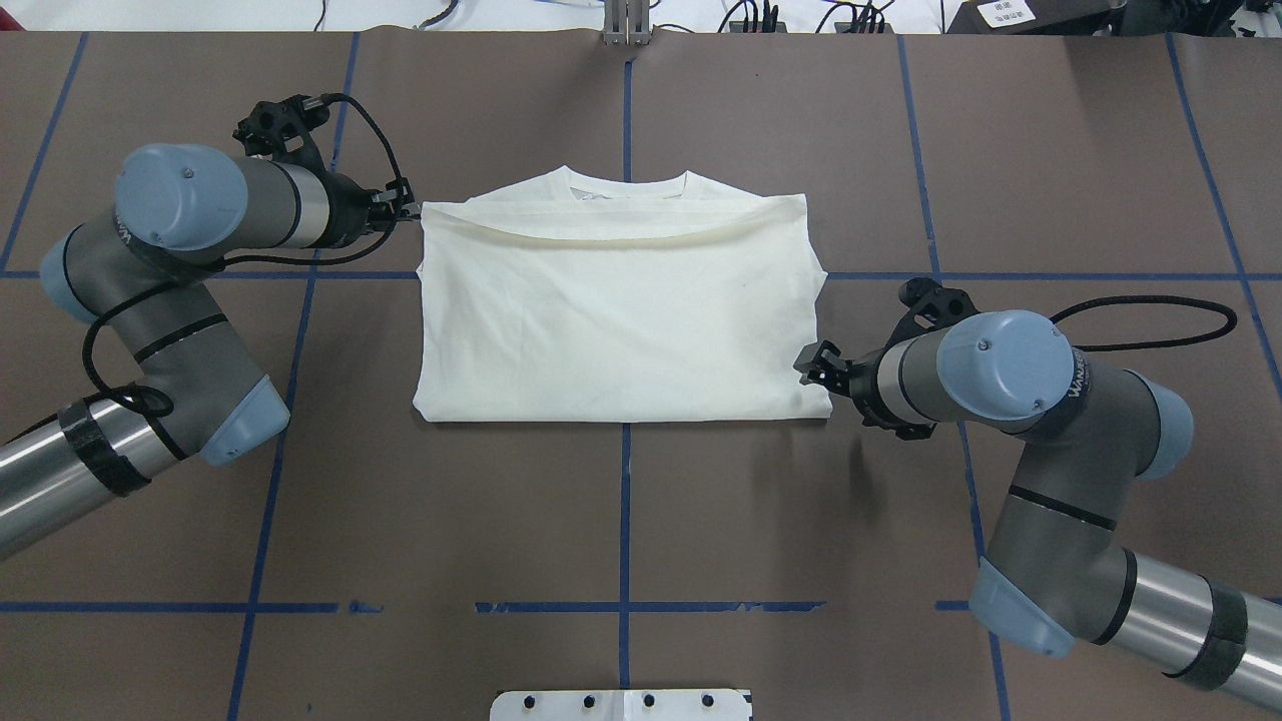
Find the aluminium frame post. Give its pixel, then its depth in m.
(626, 22), 0.991 m
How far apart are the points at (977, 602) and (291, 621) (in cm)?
67.4
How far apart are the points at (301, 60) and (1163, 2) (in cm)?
136.6
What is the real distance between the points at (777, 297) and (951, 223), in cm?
27.6
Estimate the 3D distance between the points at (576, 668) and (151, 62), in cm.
103.1
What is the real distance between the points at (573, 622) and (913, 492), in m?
0.410
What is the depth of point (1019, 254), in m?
0.916
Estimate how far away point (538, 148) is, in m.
0.971
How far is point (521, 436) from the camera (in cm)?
82.4
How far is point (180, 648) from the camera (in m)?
0.735
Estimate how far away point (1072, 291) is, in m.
0.898
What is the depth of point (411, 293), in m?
0.888
